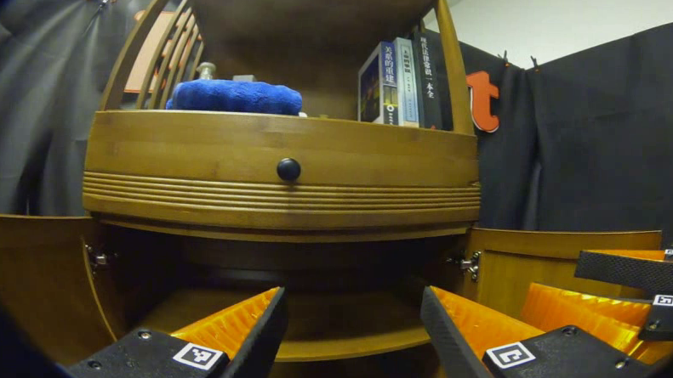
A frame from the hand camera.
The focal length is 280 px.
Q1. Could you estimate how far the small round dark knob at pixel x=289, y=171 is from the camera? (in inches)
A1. 9.9 in

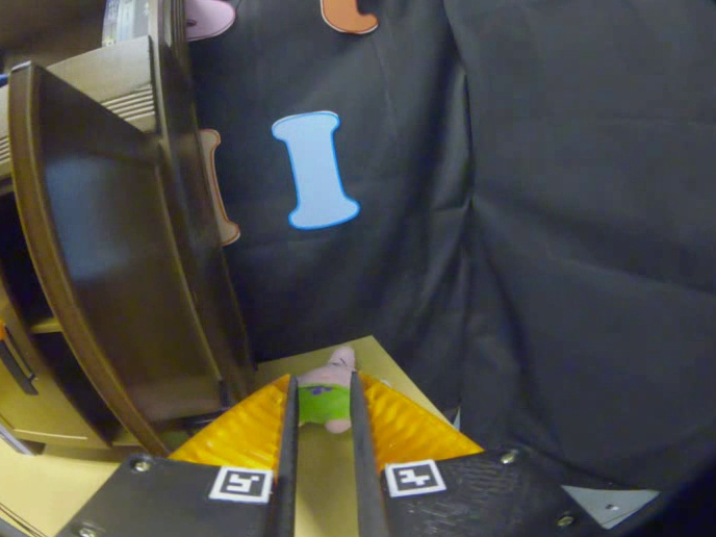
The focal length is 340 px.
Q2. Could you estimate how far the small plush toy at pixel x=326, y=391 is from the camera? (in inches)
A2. 20.7 in

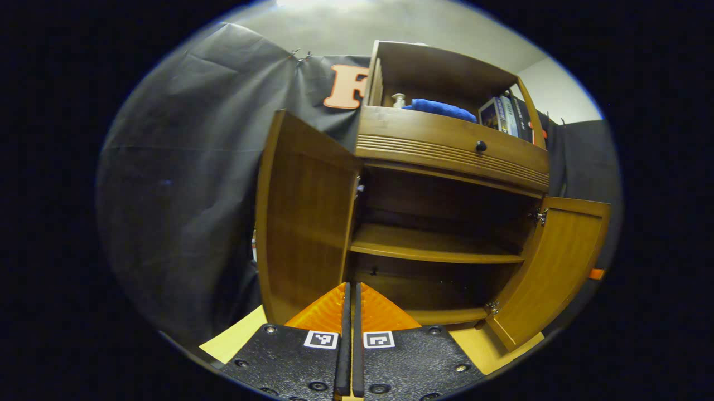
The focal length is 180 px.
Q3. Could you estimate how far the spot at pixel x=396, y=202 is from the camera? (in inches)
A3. 23.3 in

